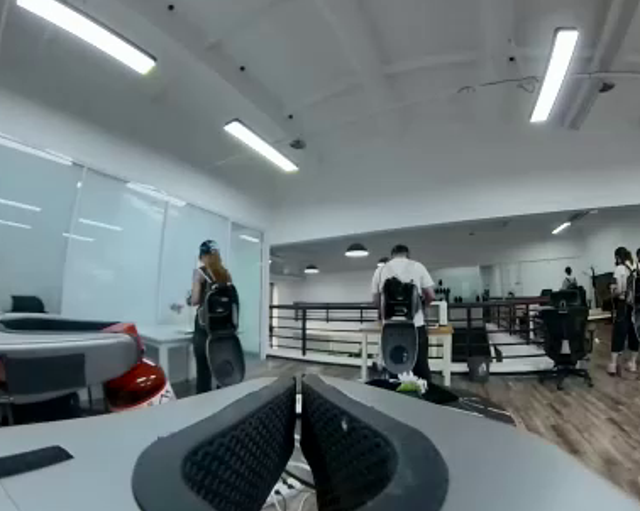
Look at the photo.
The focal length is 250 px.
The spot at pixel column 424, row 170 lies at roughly 12 feet from the camera.
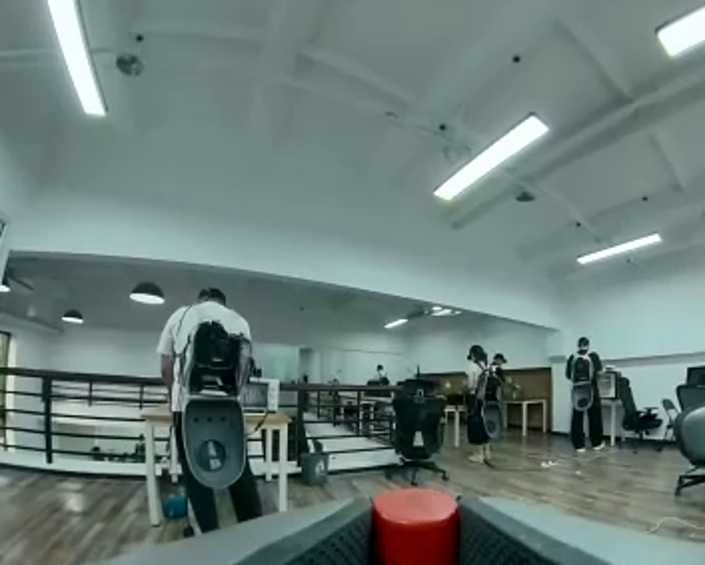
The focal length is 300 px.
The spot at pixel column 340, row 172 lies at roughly 13 feet from the camera.
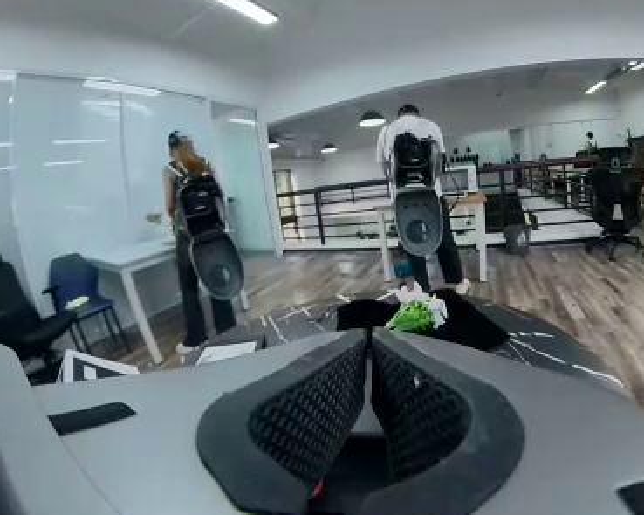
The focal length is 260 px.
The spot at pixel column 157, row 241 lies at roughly 8 feet from the camera.
